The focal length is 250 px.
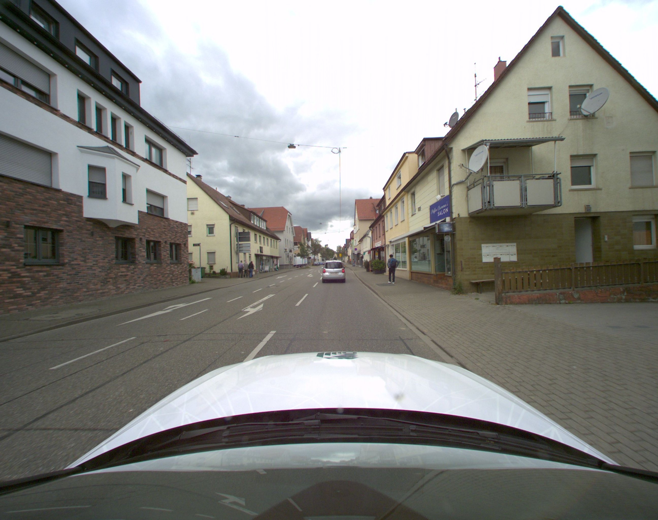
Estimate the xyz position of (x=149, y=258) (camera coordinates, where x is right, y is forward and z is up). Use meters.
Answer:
(-10.27, 13.74, 0.00)

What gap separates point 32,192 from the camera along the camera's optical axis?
27.1 ft

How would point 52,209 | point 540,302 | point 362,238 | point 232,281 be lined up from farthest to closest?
point 362,238, point 232,281, point 52,209, point 540,302

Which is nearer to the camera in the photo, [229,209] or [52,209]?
[52,209]

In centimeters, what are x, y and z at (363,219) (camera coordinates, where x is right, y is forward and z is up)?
(641, 5199, 815)

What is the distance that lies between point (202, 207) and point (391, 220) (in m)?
18.4

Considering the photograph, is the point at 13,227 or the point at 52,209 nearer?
the point at 13,227

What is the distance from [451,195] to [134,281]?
1542 centimetres

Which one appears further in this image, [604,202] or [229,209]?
[229,209]

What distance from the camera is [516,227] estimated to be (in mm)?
9614

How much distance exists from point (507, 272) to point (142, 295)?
15149 mm

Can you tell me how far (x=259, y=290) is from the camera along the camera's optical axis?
1346 cm

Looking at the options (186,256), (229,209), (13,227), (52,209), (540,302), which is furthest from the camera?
(229,209)

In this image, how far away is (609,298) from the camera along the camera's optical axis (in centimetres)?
728

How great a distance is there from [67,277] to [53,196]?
9.78 feet

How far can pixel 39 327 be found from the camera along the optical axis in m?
6.42

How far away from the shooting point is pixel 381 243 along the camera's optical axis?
2547cm

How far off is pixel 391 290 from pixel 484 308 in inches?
187

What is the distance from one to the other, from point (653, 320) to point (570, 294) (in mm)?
2297

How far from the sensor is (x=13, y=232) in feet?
25.5

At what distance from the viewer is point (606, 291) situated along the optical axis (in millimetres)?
7298

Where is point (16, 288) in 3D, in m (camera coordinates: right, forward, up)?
(-10.04, 7.79, -0.93)

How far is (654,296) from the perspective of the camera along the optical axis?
7.32 meters
